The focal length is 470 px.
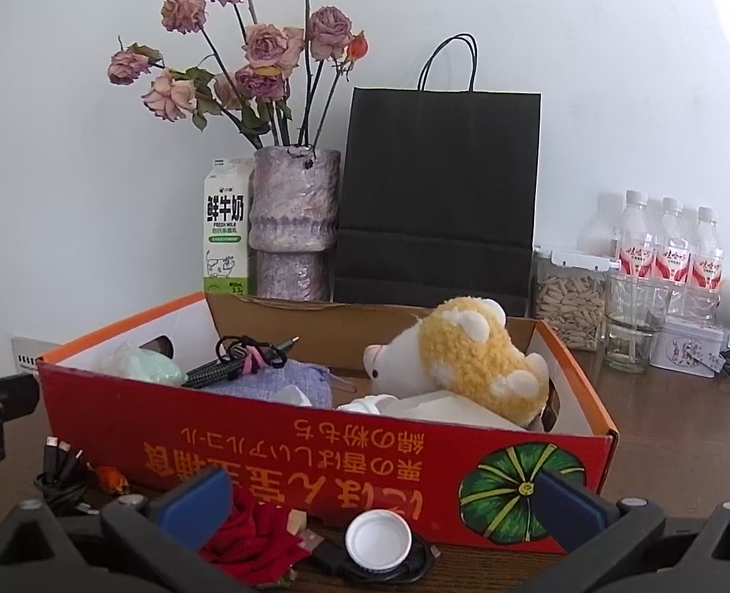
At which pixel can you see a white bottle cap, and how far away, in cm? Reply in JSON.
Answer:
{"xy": [377, 539], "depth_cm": 19.3}

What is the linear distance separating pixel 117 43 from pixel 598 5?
0.91 meters

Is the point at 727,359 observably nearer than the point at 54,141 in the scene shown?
Yes

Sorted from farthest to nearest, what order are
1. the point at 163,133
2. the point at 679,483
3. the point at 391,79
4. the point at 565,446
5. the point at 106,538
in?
the point at 163,133, the point at 391,79, the point at 679,483, the point at 565,446, the point at 106,538

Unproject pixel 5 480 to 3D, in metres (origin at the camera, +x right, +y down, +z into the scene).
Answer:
(-0.239, 0.109, 0.220)

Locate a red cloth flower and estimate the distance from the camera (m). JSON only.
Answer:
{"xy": [252, 542], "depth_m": 0.168}

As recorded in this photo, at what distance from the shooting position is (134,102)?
796 millimetres

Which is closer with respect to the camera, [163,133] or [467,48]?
[467,48]

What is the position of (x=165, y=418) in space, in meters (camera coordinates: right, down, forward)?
(-0.104, 0.060, 0.219)

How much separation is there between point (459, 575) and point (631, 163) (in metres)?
0.64

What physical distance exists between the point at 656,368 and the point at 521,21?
54.4 centimetres

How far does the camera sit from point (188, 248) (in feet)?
2.67

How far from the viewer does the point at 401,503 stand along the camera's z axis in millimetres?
203

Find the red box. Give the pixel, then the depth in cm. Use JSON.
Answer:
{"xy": [320, 442], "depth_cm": 20.3}

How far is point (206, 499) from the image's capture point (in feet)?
0.34

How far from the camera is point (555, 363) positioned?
1.016 ft

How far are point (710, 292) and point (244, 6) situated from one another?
893 mm

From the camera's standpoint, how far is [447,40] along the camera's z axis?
24.58 inches

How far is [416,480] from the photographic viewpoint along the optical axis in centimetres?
19.9

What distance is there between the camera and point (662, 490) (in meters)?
0.25
